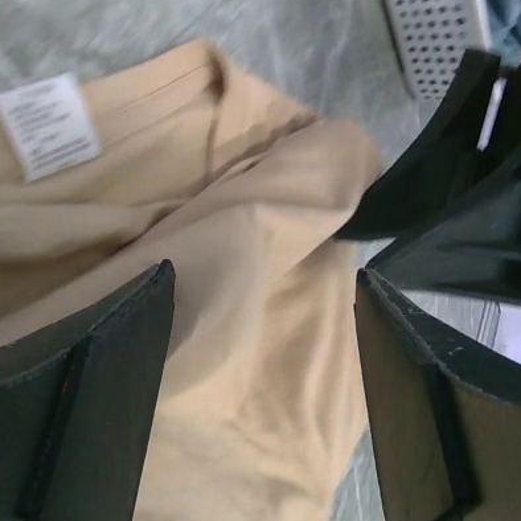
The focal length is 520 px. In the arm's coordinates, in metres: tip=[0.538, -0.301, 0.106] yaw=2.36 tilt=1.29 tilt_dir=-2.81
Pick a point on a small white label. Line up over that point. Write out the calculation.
Small white label: at (49, 127)
Going straight down, the gripper lands at: (81, 280)
Gap right in the picture ≈ -0.022 m
Gap up in the picture ≈ 0.052 m
Picture right, in the arm's axes = (cos(yaw), sin(yaw)) = (cos(2.36), sin(2.36)) = (-0.710, 0.704)
Picture up, in the arm's axes = (-sin(yaw), cos(yaw)) = (-0.704, -0.710)
Move = gap right * picture right + gap up * picture up = -0.022 * (-0.710, 0.704) + 0.052 * (-0.704, -0.710) = (-0.021, -0.052) m
Target = tip + move = (0.538, -0.301) + (-0.021, -0.052) = (0.517, -0.353) m
Length of the move = sqrt((-0.021)^2 + (-0.052)^2) = 0.056 m
Lined up before the move (within 0.02 m)? 0.056 >= 0.02, so no
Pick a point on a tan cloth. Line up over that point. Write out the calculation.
Tan cloth: at (220, 179)
Going straight down, the gripper lands at: (81, 280)
Gap right in the picture ≈ 0.065 m
Gap up in the picture ≈ 0.051 m
Picture right, in the arm's axes = (cos(yaw), sin(yaw)) = (cos(2.36), sin(2.36)) = (-0.710, 0.704)
Picture up, in the arm's axes = (-sin(yaw), cos(yaw)) = (-0.704, -0.710)
Move = gap right * picture right + gap up * picture up = 0.065 * (-0.710, 0.704) + 0.051 * (-0.704, -0.710) = (-0.082, 0.010) m
Target = tip + move = (0.538, -0.301) + (-0.082, 0.010) = (0.456, -0.291) m
Length of the move = sqrt((-0.082)^2 + 0.010^2) = 0.083 m
Lined up before the move (within 0.02 m)? 0.083 >= 0.02, so no
